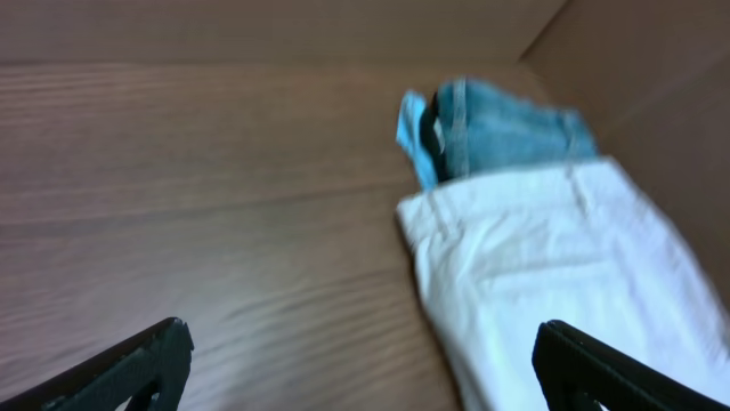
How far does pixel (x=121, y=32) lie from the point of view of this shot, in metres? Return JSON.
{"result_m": 0.320}
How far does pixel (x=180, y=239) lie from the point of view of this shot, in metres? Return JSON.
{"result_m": 0.292}
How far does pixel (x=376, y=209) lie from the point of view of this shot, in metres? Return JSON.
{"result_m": 0.354}
